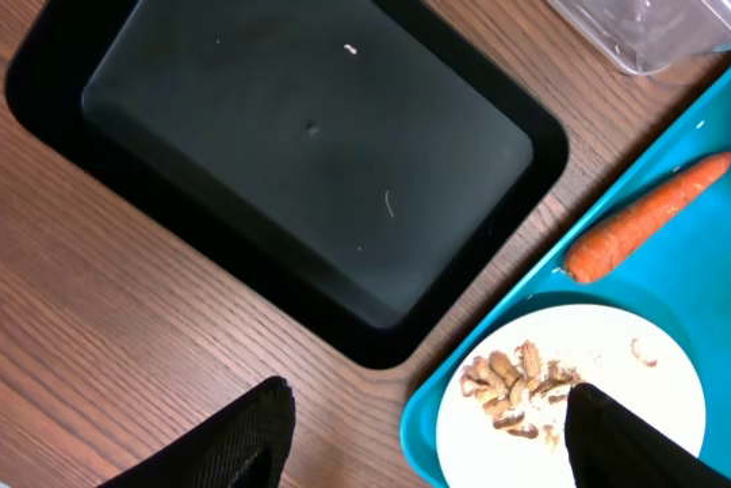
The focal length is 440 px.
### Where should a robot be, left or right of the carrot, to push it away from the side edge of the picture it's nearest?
right

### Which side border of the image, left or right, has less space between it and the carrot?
right

